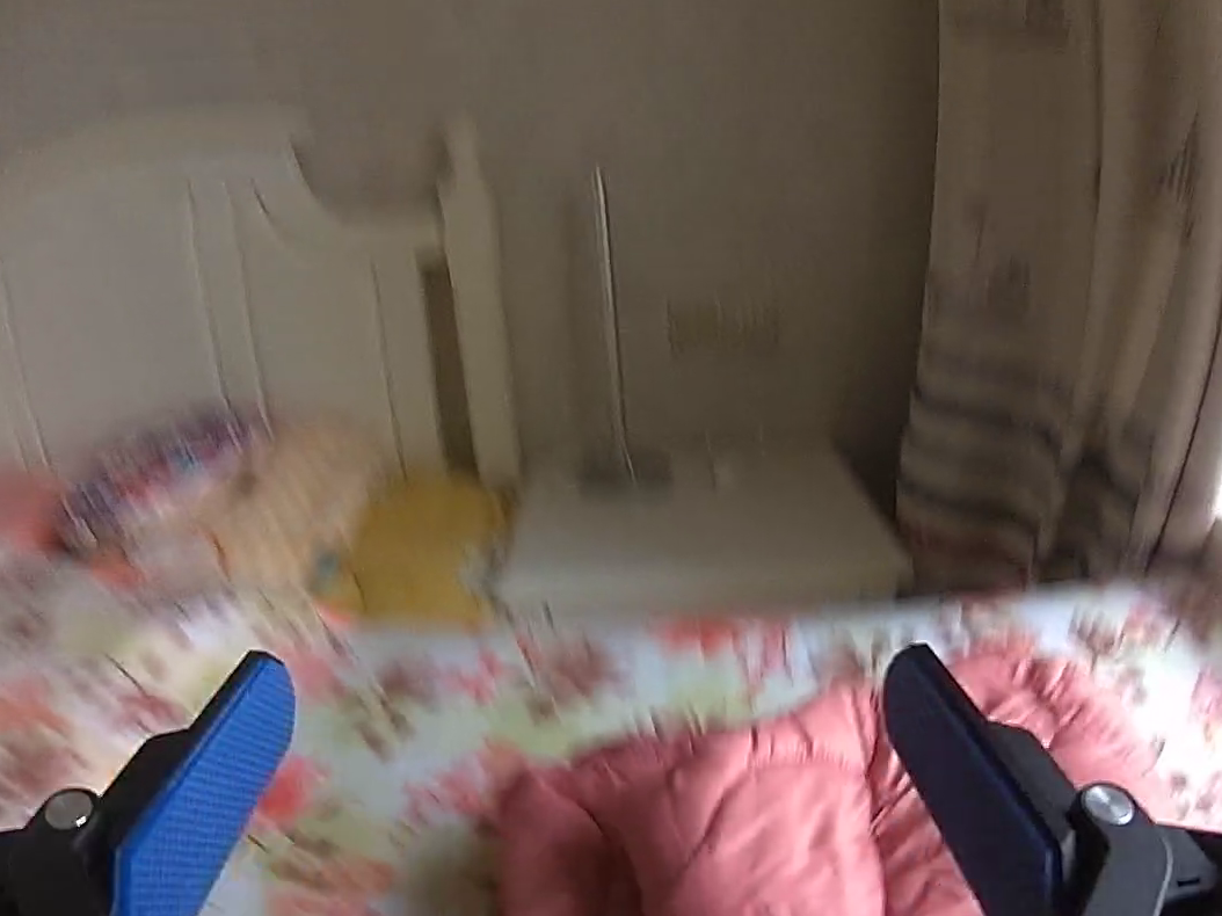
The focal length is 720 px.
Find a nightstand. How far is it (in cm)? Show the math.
Pixel: (755, 528)
Edge pixels: (509, 544), (888, 526)
Size in pixels = sqrt((888 - 509)**2 + (544 - 526)**2) = 379 px
Physical size ~ 52.8 cm
Distance from the camera = focal length * physical size / size in pixels = 720 * 52.8 / 379 = 100.3 cm
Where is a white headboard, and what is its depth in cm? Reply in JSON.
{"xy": [157, 267], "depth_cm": 109.0}
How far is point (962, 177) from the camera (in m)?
0.787
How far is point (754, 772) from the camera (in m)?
0.234
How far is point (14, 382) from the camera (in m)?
1.180
